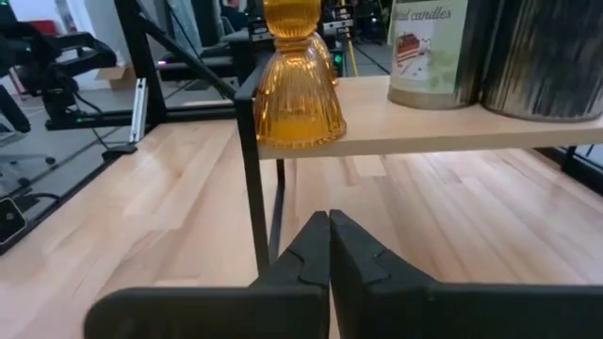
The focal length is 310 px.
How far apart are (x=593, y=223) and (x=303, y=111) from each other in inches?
14.25

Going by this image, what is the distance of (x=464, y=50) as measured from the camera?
0.734 ft

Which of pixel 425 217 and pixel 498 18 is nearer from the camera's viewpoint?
pixel 498 18

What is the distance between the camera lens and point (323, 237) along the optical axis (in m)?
0.082

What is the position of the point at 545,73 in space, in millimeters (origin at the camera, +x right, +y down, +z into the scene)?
(162, -64, 199)

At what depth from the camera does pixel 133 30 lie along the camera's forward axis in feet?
2.054

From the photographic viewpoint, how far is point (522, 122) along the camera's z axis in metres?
0.212

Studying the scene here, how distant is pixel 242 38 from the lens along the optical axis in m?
1.053

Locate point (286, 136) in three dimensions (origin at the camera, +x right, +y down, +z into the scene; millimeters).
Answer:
(-8, -23, 195)

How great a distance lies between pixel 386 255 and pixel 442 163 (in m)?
0.447

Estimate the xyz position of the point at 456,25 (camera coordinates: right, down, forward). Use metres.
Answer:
(0.112, -0.104, 0.216)

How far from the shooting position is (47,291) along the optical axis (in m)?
0.297

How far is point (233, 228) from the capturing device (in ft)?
1.190

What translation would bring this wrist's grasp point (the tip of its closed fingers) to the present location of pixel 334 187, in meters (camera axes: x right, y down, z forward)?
(0.038, 0.004, 0.317)

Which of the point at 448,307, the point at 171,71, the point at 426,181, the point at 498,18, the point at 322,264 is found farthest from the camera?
the point at 171,71

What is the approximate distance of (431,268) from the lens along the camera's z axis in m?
0.291

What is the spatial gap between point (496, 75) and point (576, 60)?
0.149ft

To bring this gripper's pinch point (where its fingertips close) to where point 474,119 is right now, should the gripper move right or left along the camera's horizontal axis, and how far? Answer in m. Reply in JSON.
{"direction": "right", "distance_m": 0.119}

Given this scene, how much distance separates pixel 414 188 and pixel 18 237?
498 millimetres

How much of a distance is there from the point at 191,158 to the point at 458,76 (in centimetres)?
44.5

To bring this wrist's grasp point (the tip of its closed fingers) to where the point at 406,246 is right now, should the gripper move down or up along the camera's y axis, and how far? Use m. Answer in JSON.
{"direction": "down", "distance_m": 0.060}

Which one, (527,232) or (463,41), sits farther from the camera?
(527,232)

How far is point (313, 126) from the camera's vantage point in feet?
0.637

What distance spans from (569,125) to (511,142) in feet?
0.134

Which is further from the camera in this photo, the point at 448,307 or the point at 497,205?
the point at 497,205

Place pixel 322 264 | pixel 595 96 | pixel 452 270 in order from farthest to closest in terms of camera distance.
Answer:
pixel 452 270 > pixel 595 96 > pixel 322 264

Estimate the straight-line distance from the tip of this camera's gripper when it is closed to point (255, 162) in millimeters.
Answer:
109
